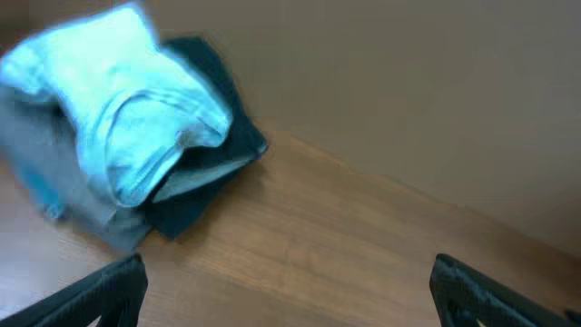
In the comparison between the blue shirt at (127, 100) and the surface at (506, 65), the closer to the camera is the blue shirt at (127, 100).
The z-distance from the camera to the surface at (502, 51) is 50.7 centimeters.
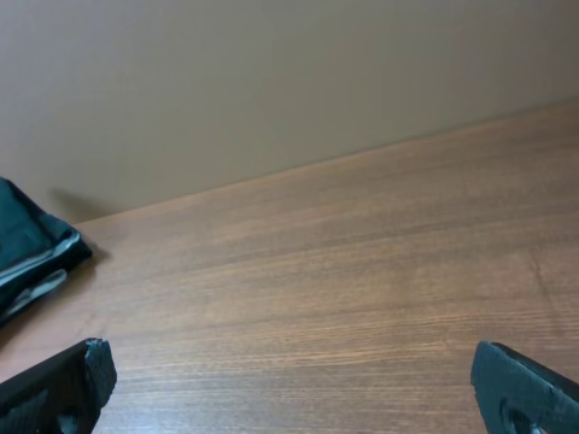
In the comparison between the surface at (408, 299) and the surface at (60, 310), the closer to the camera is the surface at (408, 299).
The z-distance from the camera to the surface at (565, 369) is 24.1 centimeters.
